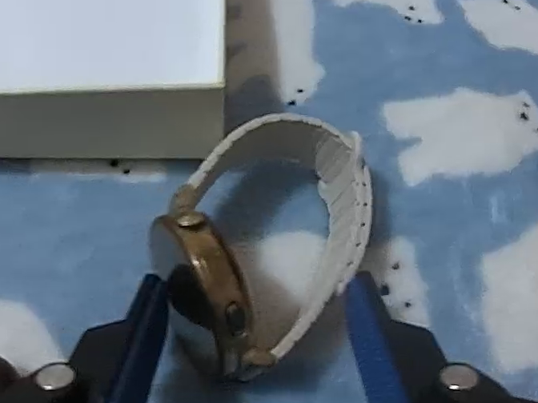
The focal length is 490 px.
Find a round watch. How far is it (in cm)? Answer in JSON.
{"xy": [219, 324], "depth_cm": 10.0}
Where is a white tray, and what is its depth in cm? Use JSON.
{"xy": [73, 32], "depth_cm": 20.2}
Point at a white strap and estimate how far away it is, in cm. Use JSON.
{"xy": [313, 144], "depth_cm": 15.2}
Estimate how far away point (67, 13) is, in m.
0.211
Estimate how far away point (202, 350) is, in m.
0.112
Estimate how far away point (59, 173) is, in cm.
15.8
